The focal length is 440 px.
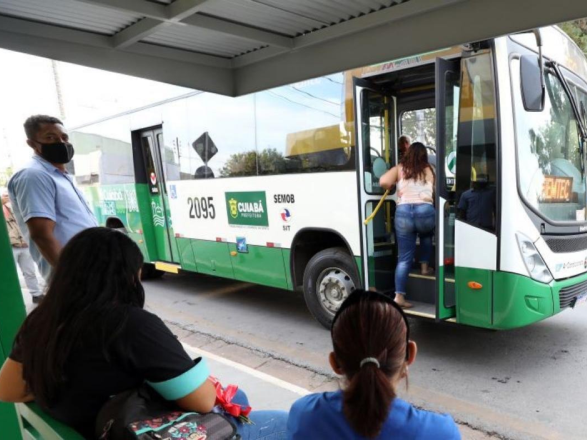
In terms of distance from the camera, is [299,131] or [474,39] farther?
[299,131]

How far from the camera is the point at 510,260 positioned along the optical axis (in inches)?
142

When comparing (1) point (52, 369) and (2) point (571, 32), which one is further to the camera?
(2) point (571, 32)

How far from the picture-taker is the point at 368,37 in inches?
90.9

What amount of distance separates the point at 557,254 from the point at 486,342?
1.28 metres

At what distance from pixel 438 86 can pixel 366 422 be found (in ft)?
10.8

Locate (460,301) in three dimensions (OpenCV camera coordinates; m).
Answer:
(1.51, 0.74, 3.94)

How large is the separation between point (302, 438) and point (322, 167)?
150 inches

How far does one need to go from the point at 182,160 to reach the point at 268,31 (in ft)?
14.9

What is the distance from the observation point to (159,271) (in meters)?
8.93

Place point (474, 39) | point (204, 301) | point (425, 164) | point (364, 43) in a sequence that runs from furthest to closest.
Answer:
point (204, 301)
point (425, 164)
point (364, 43)
point (474, 39)

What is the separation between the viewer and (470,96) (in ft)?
12.4

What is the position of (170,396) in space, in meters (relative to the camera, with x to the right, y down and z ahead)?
(-0.42, 0.61, 1.54)

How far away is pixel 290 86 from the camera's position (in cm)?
512

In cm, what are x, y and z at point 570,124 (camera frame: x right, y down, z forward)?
(265, -92, 415)

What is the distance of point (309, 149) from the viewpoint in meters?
5.00

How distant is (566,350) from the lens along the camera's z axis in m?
4.23

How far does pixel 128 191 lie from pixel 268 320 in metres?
3.87

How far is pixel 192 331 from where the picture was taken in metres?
5.53

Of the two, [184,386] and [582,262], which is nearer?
[184,386]

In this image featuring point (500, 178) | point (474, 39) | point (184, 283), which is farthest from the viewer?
point (184, 283)

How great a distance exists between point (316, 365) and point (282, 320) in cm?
156

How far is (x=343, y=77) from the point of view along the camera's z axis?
465 centimetres
